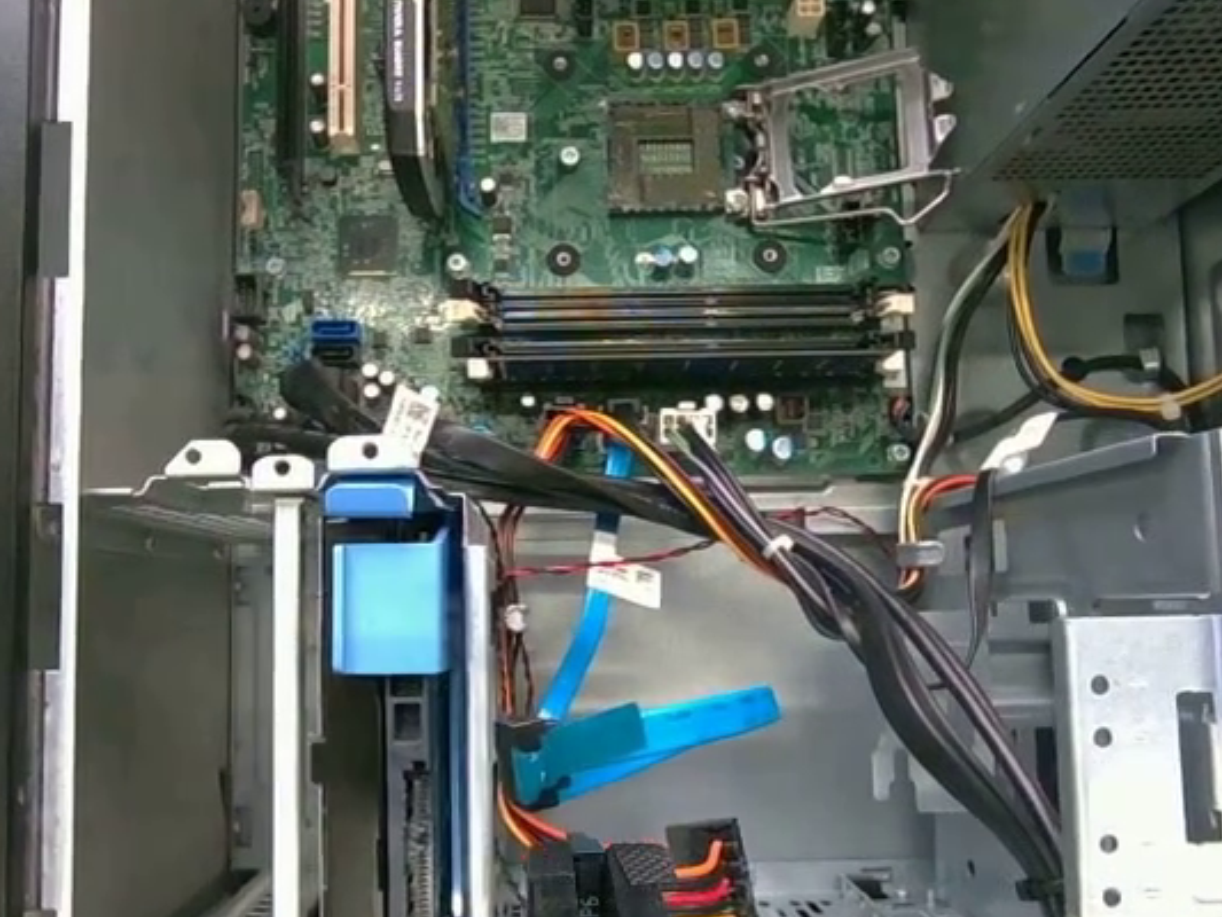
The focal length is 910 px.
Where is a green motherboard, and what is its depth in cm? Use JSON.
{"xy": [581, 88], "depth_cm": 33.5}
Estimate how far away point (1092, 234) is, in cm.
33.7
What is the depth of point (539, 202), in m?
0.332
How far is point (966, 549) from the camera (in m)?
0.271
